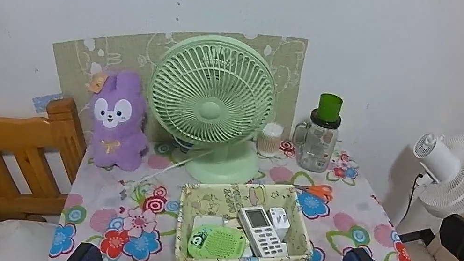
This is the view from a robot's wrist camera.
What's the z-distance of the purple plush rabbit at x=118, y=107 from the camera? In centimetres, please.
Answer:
59.6 centimetres
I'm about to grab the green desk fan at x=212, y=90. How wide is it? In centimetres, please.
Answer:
21.3 centimetres
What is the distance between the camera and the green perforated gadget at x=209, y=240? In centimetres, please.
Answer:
46.2 centimetres
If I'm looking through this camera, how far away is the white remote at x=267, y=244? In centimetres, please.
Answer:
44.7 centimetres
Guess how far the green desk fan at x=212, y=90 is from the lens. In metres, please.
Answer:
0.439 metres
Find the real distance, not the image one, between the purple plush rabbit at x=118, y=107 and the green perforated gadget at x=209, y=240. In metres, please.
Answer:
0.350 metres
